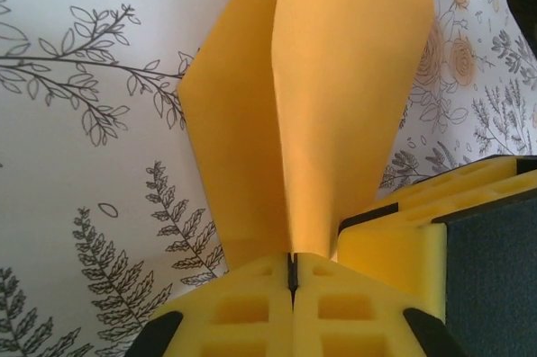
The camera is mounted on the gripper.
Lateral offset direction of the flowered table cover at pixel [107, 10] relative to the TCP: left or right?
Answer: That's left.
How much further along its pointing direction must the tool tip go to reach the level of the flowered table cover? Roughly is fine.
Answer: 2 cm along the approach axis.
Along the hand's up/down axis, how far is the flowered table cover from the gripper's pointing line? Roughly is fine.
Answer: It's 6 cm up.
